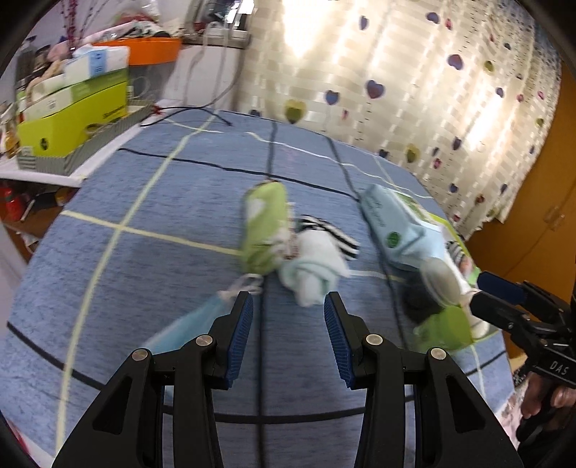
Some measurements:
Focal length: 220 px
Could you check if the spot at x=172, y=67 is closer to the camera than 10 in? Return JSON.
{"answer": false}
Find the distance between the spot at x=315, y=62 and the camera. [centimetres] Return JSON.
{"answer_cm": 45.0}
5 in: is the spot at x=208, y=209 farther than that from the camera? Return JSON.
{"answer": true}
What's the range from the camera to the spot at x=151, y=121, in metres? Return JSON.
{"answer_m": 0.381}
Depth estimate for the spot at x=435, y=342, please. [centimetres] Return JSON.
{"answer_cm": 17.8}
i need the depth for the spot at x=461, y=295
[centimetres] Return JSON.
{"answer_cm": 20.7}
